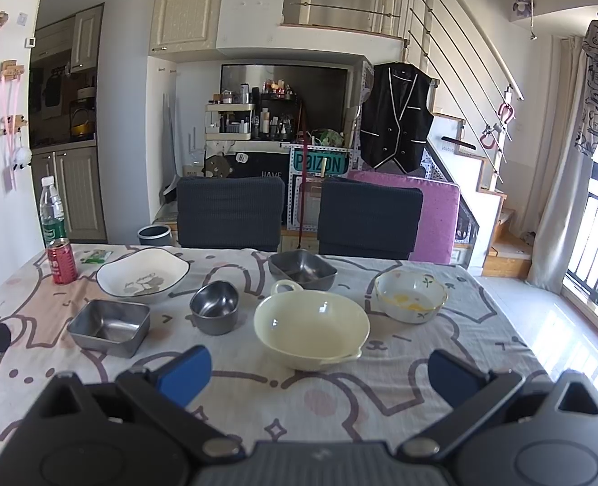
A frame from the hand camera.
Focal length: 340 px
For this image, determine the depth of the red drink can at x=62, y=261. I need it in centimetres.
57.8 centimetres.
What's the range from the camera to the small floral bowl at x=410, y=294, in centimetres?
66.8 centimetres.
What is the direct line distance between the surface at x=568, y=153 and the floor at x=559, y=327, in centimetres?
147.6 centimetres.
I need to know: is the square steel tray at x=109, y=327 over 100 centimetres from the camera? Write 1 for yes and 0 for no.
0
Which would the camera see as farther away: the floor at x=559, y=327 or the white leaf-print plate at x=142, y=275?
The floor.
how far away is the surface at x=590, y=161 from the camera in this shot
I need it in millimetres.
1972 millimetres.
